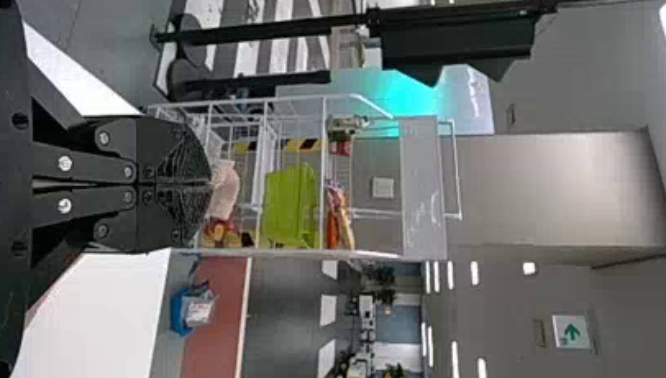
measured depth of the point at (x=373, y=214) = 81.3 inches
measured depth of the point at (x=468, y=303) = 260.8 inches
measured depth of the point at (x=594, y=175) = 80.1 inches
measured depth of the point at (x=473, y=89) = 93.3 inches
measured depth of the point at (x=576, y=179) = 80.4 inches
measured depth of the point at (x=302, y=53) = 211.0 inches
